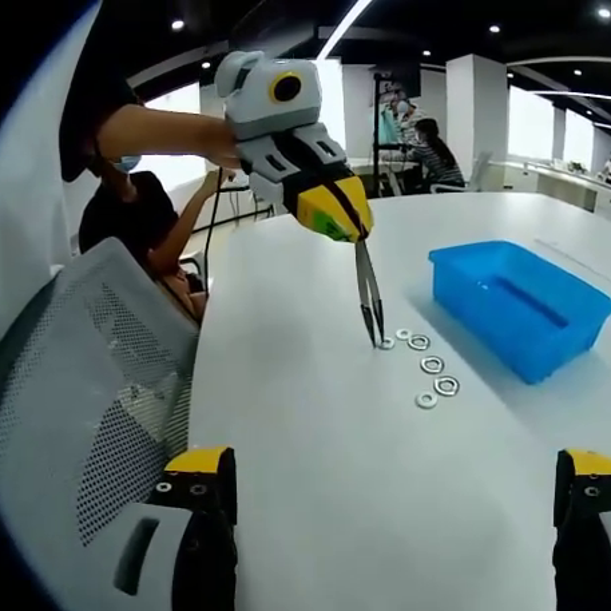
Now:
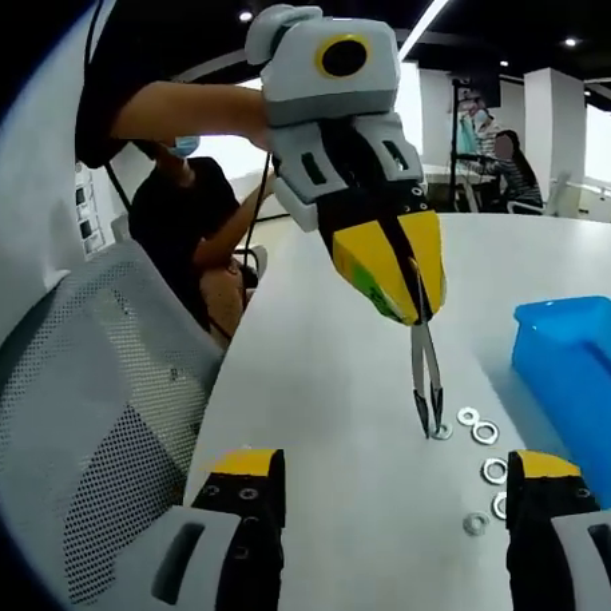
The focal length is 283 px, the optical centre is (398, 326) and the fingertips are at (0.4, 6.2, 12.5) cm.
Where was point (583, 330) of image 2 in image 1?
[493, 269]
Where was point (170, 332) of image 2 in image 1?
[151, 318]
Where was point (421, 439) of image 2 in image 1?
[370, 350]
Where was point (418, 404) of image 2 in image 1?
[365, 316]
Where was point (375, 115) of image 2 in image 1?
[307, 126]
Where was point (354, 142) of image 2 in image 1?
[297, 144]
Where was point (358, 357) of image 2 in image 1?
[309, 309]
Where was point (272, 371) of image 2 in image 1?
[242, 333]
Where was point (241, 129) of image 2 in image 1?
[205, 146]
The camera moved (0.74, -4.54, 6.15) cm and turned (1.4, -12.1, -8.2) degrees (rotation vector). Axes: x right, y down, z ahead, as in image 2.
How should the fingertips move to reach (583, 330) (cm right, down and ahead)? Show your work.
Match in image 1: (493, 269)
Lens distortion: too large to triangulate
Estimated depth ≈ 23.7 cm
Right of the camera ≈ 18.3 cm
Down from the camera ≈ 0.4 cm
From the fingertips = (right, down, depth) - fingertips = (18.3, 0.4, 23.7) - (0.4, 6.2, 12.5) = (17.9, -5.8, 11.2) cm
Would the fingertips close on that exact spot? no
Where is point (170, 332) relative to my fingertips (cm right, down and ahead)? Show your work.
Match in image 1: (151, 318)
Lens distortion: too large to triangulate
Estimated depth ≈ 19.9 cm
Right of the camera ≈ -21.2 cm
Down from the camera ≈ 0.5 cm
From the fingertips = (right, down, depth) - fingertips = (-21.2, 0.5, 19.9) - (0.4, 6.2, 12.5) = (-21.6, -5.7, 7.4) cm
Would the fingertips close on that exact spot? no
